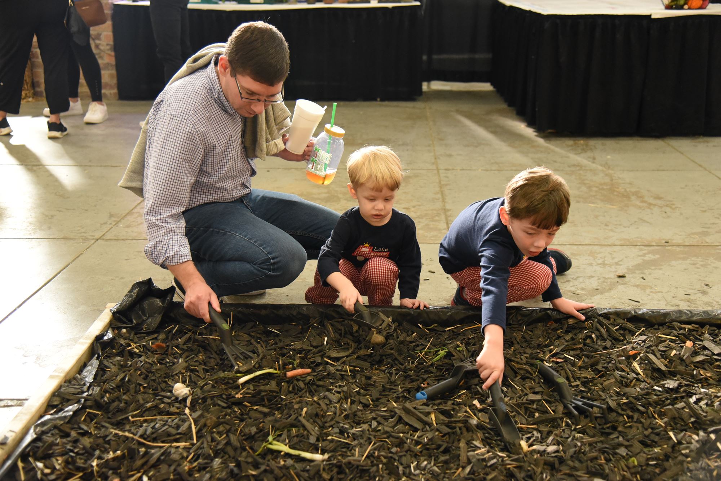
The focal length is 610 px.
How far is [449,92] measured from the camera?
7.74 m

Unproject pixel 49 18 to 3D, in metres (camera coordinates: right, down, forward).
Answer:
(-2.47, -1.76, 4.87)

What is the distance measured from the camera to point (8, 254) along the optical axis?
3139 millimetres

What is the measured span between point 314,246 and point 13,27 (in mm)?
3576

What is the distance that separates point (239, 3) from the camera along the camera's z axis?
6773 millimetres

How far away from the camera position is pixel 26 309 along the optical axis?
103 inches

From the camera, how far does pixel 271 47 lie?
1.97m

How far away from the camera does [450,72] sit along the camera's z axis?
25.6 feet

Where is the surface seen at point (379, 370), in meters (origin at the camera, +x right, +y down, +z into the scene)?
(0.06, 0.44, 2.07)

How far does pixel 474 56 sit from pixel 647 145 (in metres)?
3.03

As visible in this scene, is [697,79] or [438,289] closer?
[438,289]

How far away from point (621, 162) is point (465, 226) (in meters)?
2.95

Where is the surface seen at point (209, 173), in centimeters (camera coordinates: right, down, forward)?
(-58, -26, 235)

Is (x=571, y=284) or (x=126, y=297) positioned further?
(x=571, y=284)

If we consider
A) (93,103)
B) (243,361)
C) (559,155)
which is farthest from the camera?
(93,103)

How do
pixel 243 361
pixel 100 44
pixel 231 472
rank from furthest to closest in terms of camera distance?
pixel 100 44, pixel 243 361, pixel 231 472

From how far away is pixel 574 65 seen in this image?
17.5ft

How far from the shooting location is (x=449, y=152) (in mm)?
5113

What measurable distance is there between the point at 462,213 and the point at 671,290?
3.44 ft

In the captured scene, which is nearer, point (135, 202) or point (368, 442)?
point (368, 442)

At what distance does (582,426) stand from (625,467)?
0.19 meters

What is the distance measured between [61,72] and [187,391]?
4.20m

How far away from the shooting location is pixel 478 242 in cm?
226
